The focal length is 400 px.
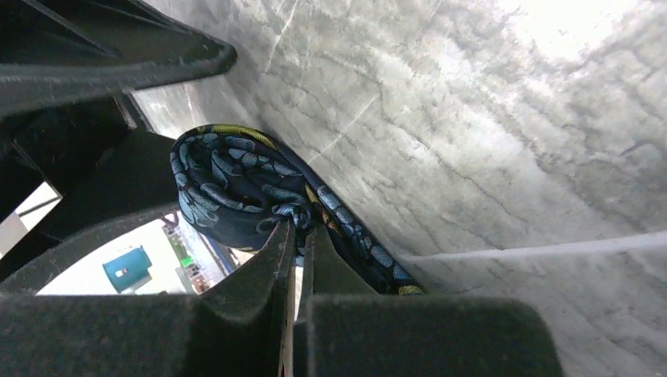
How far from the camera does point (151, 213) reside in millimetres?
180

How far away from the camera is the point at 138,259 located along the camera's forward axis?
2.596 meters

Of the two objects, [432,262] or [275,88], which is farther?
[275,88]

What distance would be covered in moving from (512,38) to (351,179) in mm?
69

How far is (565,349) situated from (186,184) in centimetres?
12.3

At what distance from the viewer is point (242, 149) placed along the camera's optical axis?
151mm

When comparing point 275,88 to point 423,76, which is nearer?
point 423,76

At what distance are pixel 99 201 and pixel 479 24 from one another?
0.588ft

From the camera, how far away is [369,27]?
8.4cm

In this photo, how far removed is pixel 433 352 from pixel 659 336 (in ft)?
0.187

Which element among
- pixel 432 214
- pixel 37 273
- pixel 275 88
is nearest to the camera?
pixel 432 214

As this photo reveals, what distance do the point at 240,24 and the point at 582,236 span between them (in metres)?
0.117

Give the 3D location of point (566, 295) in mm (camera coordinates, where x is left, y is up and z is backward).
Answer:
(-43, -20, -76)

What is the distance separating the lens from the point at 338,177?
0.422ft

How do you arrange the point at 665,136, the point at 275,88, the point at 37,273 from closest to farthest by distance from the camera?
the point at 665,136, the point at 275,88, the point at 37,273

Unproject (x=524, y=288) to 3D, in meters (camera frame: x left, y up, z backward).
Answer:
(-0.040, -0.021, -0.085)

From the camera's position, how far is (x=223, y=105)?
0.191m

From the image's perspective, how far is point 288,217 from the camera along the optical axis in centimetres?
13.8

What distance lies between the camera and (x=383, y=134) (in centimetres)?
9.8

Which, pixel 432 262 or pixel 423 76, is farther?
pixel 432 262

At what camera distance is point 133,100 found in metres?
0.452

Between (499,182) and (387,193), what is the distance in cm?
3.7

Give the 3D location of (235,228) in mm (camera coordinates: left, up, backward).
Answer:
(35, -14, -142)
